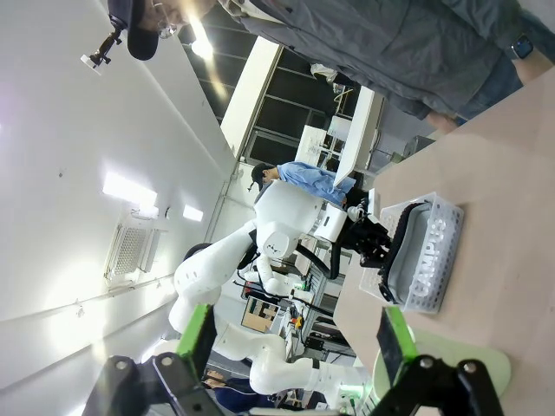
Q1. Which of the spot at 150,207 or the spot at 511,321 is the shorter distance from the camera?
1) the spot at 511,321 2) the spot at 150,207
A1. 1

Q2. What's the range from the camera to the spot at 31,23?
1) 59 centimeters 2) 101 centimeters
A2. 2

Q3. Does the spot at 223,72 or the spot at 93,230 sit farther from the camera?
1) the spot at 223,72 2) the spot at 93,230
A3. 1

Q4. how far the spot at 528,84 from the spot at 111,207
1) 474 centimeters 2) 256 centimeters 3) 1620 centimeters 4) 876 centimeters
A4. 2

